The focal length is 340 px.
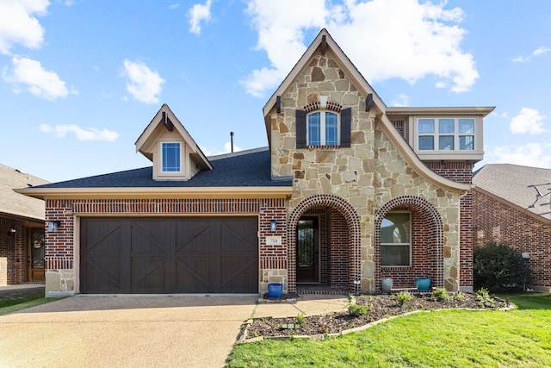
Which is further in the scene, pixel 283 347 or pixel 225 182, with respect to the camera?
pixel 225 182

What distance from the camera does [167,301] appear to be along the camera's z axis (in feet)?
29.9

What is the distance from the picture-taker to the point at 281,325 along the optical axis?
6.43 m

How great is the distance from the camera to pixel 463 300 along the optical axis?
29.1 feet

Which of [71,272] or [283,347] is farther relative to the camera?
[71,272]

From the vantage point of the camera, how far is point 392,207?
1055cm

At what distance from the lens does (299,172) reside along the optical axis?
1036 centimetres

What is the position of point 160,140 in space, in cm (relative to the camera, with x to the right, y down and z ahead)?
(-352, -135, 1051)

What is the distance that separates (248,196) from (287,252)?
1992 mm

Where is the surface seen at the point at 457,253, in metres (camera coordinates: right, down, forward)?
(5.59, 2.14, 10.52)

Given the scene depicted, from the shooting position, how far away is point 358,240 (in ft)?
33.7

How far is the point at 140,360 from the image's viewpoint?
5.12 m

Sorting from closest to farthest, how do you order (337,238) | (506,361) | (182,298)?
(506,361) < (182,298) < (337,238)

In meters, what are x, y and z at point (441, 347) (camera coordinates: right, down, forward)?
(2.67, 2.63, 5.52)

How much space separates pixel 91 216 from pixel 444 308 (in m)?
9.76

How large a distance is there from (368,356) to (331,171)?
19.8 feet

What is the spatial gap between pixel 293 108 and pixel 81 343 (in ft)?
25.8

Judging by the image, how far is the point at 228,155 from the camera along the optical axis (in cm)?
1401

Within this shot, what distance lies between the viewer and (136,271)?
9.98 meters

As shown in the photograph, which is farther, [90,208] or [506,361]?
[90,208]

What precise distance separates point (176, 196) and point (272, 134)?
3.40 m

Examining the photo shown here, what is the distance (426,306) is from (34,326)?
858 cm

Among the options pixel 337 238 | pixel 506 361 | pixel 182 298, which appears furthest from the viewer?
pixel 337 238
